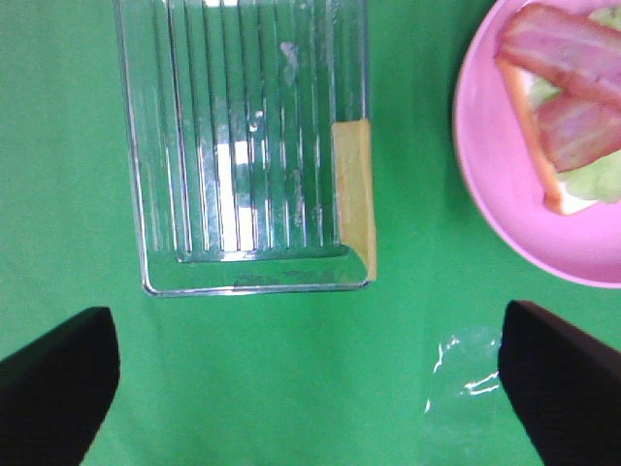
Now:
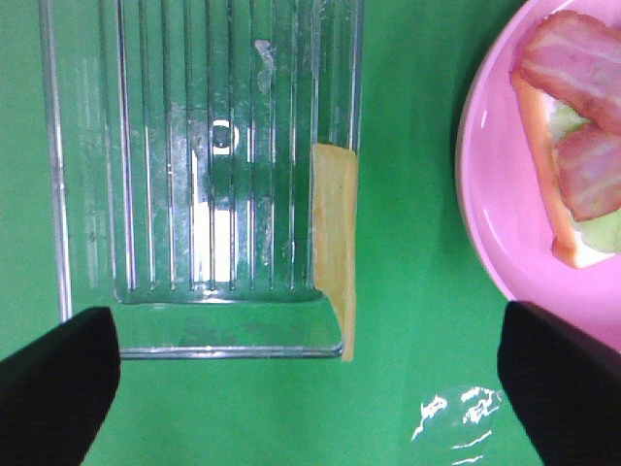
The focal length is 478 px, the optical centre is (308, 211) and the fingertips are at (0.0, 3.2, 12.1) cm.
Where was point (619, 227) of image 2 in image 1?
[597, 178]
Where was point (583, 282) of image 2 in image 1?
[573, 229]
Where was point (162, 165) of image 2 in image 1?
[209, 148]
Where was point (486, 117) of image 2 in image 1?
[476, 92]
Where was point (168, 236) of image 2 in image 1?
[217, 205]
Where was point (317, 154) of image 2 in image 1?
[337, 132]
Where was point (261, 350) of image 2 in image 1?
[301, 287]
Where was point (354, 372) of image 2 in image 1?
[379, 313]
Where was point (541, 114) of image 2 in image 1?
[522, 87]
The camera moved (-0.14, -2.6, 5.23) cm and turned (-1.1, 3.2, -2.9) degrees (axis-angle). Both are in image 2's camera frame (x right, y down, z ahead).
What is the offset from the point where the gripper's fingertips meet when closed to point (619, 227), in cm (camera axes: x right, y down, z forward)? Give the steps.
In image 1: (597, 178)
Lens distortion: small
With the camera's turn undone = (597, 178) rotated by (1.1, -3.2, 2.9) degrees = (563, 184)
Disparity in x = 563 - 619 = -56 px
Pixels from centre = 563 - 308 = 255 px
Depth = (focal length * move right - pixels from centre * move ahead) / disparity = (478 * (-0.14) - 255 * 5.23) / (-56) = (-66.92 - 1333.65) / (-56) = -1400.57 / (-56) = 25.0 cm
Right of the camera: about 16.1 cm
Down from the camera: about 0.8 cm
From the fingertips = (right, down, depth) - fingertips = (16.1, 0.8, 25.0) - (0.0, 3.2, 12.1) = (16.1, -2.4, 12.9) cm
Would the fingertips close on that exact spot? no
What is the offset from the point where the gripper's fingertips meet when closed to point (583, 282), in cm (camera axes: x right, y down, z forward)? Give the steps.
In image 1: (573, 229)
Lens distortion: small
With the camera's turn undone = (573, 229) rotated by (1.1, -3.2, 2.9) degrees = (538, 232)
Disparity in y = 232 - 282 = -50 px
Pixels from centre = 232 - 211 = 21 px
Depth = (focal length * move down - pixels from centre * move ahead) / disparity = (478 * (-2.6) - 21 * 5.23) / (-50) = (-1242.8 - 109.83) / (-50) = -1352.63 / (-50) = 27.1 cm
Right of the camera: about 15.4 cm
Down from the camera: about 4.0 cm
From the fingertips = (right, down, depth) - fingertips = (15.4, 4.0, 27.1) - (0.0, 3.2, 12.1) = (15.4, 0.8, 15.0) cm
Would the fingertips close on that exact spot? no
